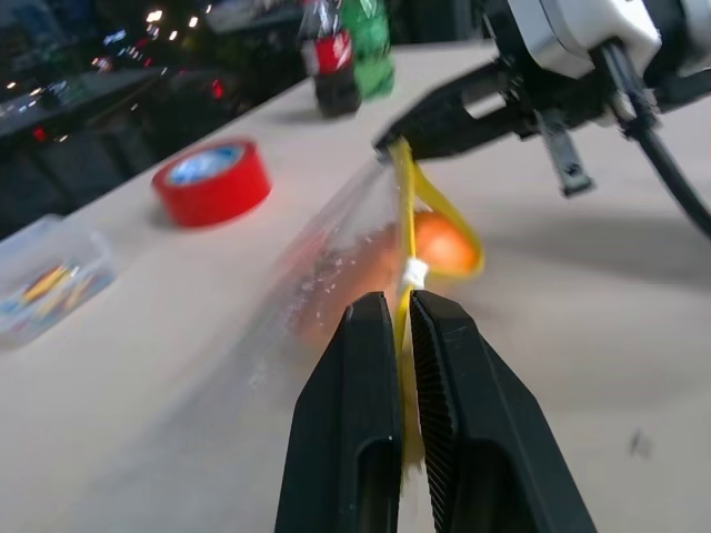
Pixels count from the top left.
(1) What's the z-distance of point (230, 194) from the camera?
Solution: 41.2 centimeters
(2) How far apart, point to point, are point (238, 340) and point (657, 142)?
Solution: 23.6 centimeters
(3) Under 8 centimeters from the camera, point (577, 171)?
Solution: no
